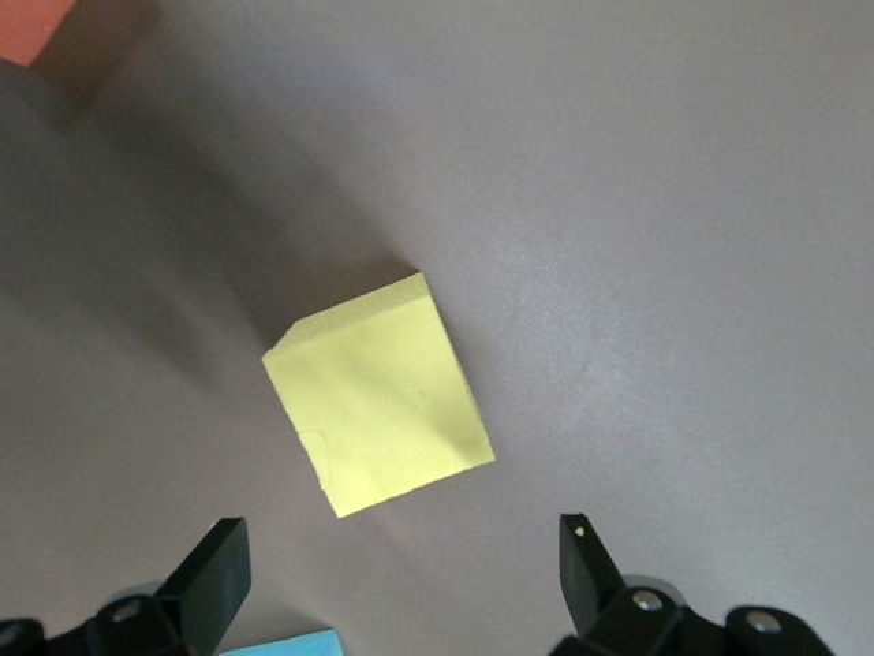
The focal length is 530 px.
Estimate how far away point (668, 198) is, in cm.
22.4
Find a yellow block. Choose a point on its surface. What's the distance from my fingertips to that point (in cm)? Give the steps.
Where the fingertips would meet: pixel (405, 522), depth ≈ 16.4 cm
Yellow block: pixel (365, 375), depth ≈ 17.7 cm
Ahead = object depth - fingertip depth = 17.7 - 16.4 = 1.3 cm
Right of the fingertips ≈ -1.4 cm
Down from the fingertips ≈ -4.5 cm
Distance = sqrt(ahead^2 + right^2 + down^2) = sqrt(1.3^2 + (-1.4)^2 + (-4.5)^2) = 4.9 cm
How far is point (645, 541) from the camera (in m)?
0.261
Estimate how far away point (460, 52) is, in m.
0.207
